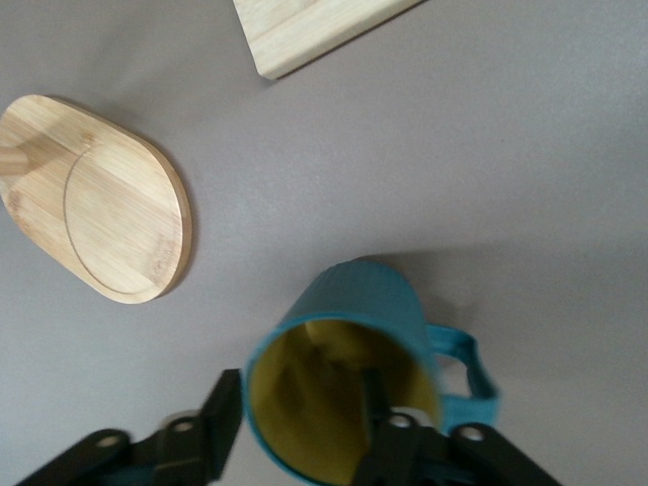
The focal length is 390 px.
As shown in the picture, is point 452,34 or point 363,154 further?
point 363,154

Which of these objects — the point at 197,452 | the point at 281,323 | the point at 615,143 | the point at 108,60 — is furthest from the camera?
the point at 108,60

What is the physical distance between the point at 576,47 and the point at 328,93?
127 mm

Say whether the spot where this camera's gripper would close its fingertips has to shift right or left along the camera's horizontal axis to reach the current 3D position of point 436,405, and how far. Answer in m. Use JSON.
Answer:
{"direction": "right", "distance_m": 0.052}

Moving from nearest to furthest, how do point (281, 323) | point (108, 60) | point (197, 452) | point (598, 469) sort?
point (197, 452) < point (281, 323) < point (598, 469) < point (108, 60)

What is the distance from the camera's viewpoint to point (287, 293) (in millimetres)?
272

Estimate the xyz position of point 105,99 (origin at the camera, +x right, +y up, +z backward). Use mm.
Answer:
(-169, 111, -297)

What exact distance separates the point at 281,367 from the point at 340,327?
56mm

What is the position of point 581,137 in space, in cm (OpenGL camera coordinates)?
(12.5, 5.3, -19.0)

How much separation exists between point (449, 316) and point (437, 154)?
9.5 centimetres

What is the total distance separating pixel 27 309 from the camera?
391mm

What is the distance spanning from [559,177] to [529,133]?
2.7cm

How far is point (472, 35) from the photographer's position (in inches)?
7.78

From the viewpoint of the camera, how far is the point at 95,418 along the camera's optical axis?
0.39 m

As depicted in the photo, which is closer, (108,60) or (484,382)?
(484,382)

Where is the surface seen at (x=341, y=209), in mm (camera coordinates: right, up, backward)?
(9, 22, -244)

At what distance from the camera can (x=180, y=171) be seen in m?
0.28

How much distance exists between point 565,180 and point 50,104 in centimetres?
36.2

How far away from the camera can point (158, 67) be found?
0.27 metres

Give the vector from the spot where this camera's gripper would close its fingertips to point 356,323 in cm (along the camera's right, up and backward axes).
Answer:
(2.9, 1.1, -7.8)

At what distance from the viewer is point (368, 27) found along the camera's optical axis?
0.21m

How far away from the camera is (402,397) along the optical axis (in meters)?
0.19

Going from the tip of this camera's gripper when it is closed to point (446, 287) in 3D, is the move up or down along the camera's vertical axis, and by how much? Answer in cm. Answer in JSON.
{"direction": "up", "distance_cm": 3.5}

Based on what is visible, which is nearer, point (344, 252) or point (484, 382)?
point (484, 382)

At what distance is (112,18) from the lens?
278mm

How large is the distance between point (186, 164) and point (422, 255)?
0.580 feet

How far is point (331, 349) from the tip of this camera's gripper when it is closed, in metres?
0.08
